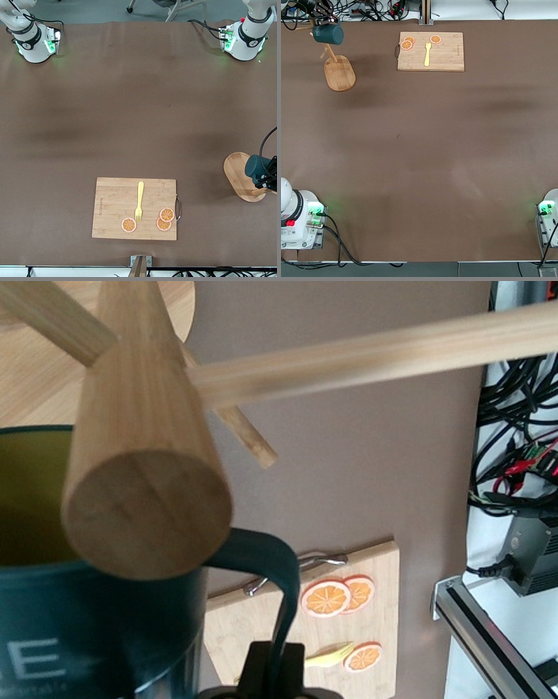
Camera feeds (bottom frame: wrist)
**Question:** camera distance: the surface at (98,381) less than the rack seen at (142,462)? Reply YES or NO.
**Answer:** NO.

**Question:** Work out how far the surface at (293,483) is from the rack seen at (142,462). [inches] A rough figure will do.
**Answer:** It's about 15 inches.

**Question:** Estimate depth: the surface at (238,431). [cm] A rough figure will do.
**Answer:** Looks like 21 centimeters.

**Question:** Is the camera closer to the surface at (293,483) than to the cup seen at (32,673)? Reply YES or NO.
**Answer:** NO.

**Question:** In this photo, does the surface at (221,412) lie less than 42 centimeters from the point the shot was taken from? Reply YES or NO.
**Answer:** YES.

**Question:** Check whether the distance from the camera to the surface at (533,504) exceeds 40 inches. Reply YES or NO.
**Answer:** NO.

